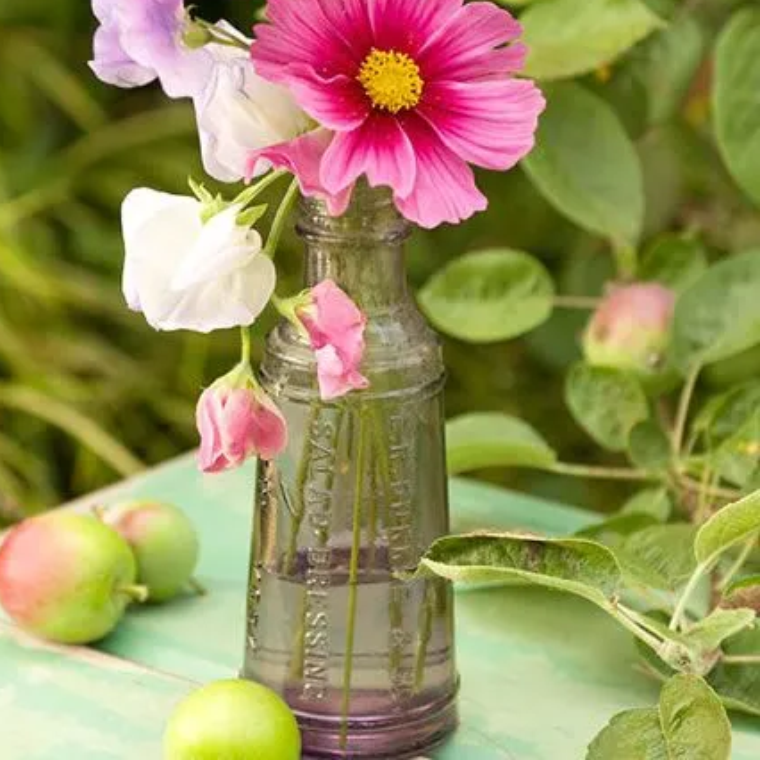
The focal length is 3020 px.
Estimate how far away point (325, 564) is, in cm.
80.2
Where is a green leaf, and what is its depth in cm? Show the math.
Location: (527, 564)
Endpoints: (425, 553), (619, 573)
Apparent span = √((619 - 425)² + (573 - 553)²) = 195 px
Physical span ≈ 5.1 cm
Distance = focal length · physical span / apparent span = 3020 · 5.1 / 195 = 79.0 cm
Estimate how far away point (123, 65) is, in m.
0.781
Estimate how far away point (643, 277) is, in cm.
99.2
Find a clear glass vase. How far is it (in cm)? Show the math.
Location: (355, 512)
Endpoints: (355, 753), (361, 186)
Apparent span = √((361 - 355)² + (753 - 186)²) = 567 px
Physical span ≈ 15.2 cm
Distance = focal length · physical span / apparent span = 3020 · 15.2 / 567 = 81.0 cm
